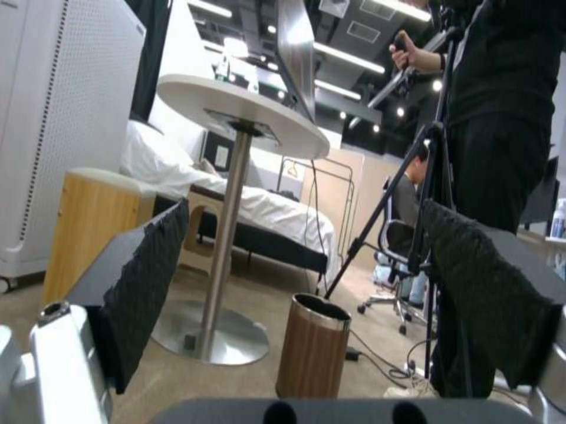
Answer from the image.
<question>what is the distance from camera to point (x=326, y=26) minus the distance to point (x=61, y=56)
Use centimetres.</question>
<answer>473 cm</answer>
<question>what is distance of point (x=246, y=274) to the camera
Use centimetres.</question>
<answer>238 cm</answer>
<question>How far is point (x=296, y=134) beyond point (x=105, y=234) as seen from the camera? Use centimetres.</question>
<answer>21 cm</answer>
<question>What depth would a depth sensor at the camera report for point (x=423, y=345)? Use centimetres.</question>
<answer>214 cm</answer>
